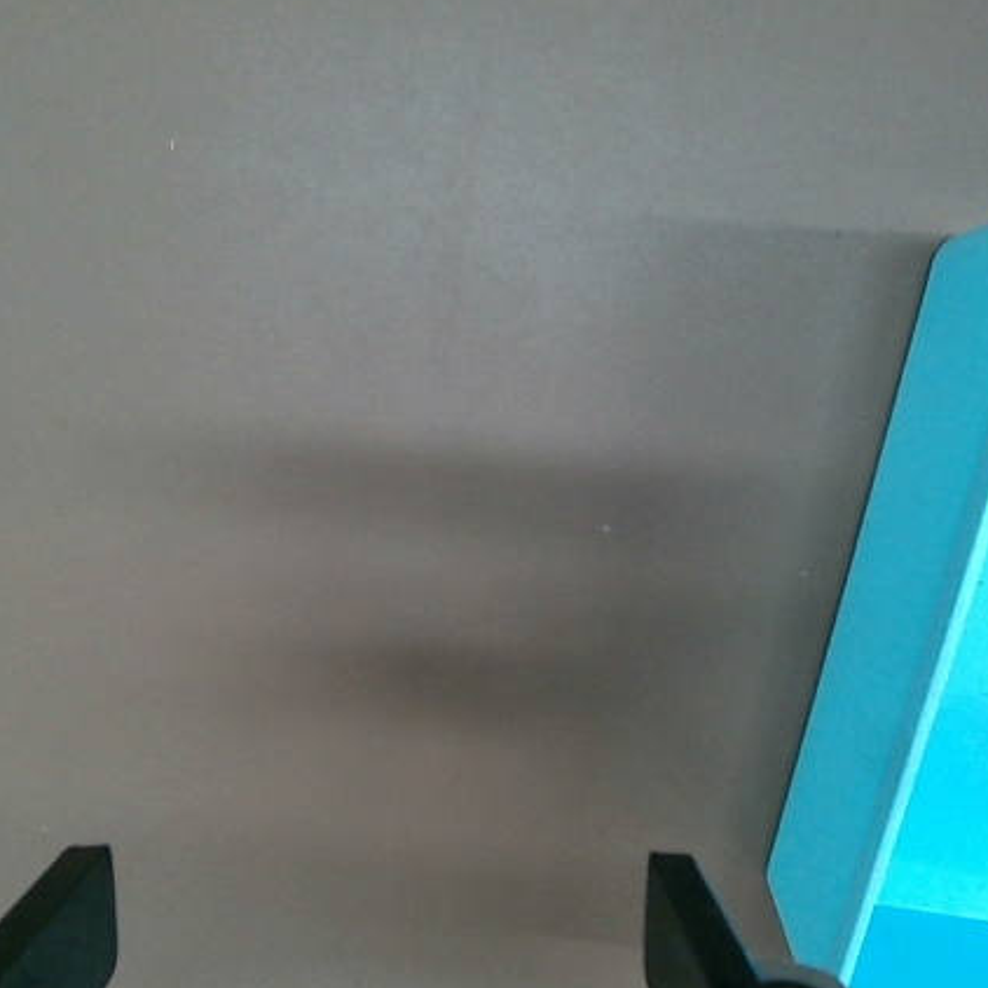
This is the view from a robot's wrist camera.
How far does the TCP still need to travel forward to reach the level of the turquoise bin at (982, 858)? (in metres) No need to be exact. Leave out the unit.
0.24
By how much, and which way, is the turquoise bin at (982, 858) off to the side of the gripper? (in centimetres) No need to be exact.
right 26
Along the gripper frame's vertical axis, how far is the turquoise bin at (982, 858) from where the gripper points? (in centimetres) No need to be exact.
down 12
